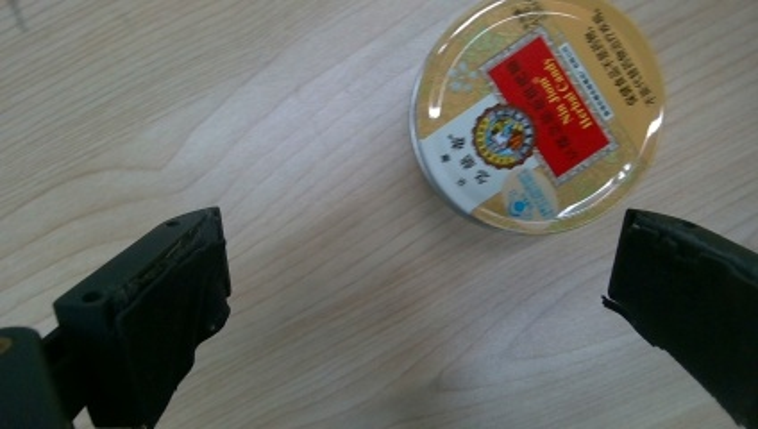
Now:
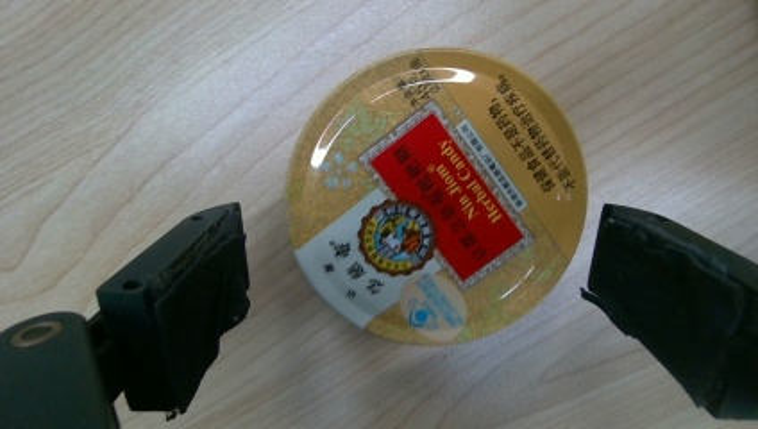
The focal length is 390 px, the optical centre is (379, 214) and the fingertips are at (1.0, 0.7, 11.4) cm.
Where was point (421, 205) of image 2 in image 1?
[525, 109]
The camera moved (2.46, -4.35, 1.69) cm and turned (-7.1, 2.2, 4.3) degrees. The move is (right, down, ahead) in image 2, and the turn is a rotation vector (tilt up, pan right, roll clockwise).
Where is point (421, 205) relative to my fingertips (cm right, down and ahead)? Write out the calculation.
Same point in image 1: (525, 109)
Lens distortion: small
Without the rotation = (525, 109) rotated by (7.1, -2.2, -4.3) degrees = (504, 46)
Shift in y = 46 - 205 = -159 px
Pixels from centre = 46 - 214 = -168 px
Depth = (focal length · move down - pixels from centre · move ahead) / shift = (390 · (-4.35) - (-168) · 1.69) / (-159) = (-1696.5 - (-283.92)) / (-159) = -1412.58 / (-159) = 8.9 cm
Right of the camera = (x - centre x) · depth / focal length = (421 - 379) · 8.9 / 390 = 1.0 cm
Down from the camera = (y - centre y) · depth / focal length = (205 - 214) · 8.9 / 390 = -0.2 cm
From the fingertips = (right, down, depth) - fingertips = (1.0, -0.2, 8.9) - (1.0, 0.7, 11.4) = (0.0, -0.9, -2.5) cm
Between the fingers? maybe
